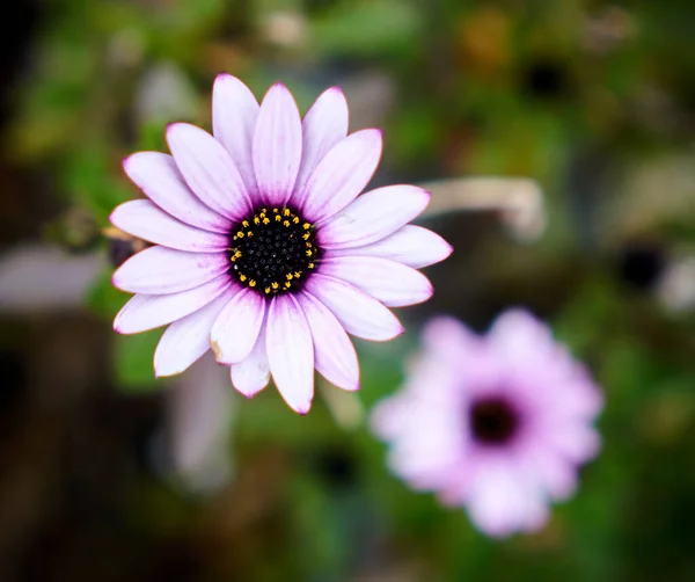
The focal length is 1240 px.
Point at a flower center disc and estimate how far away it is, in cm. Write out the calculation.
Pixel: (272, 251)
Opposite edges: (231, 261), (315, 240)
Span in the image = √((315 − 231)² + (261 − 240)²) = 87 px
True span ≈ 1.5 cm
Distance from the camera = focal length × true span / span in the image = 1240 × 1.5 / 87 = 21.4 cm
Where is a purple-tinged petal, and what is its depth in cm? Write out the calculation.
Pixel: (404, 247)
Opposite edges: (328, 253), (451, 246)
Span in the image = √((451 − 328)² + (253 − 246)²) = 123 px
True span ≈ 2.0 cm
Distance from the camera = focal length × true span / span in the image = 1240 × 2.0 / 123 = 20.2 cm
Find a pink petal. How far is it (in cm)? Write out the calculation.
Pixel: (277, 145)
Opposite edges: (275, 204), (279, 84)
Span in the image = √((279 − 275)² + (204 − 84)²) = 120 px
True span ≈ 1.9 cm
Distance from the camera = focal length × true span / span in the image = 1240 × 1.9 / 120 = 19.6 cm
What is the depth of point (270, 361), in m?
0.20
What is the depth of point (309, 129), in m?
0.20
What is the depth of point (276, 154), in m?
0.20
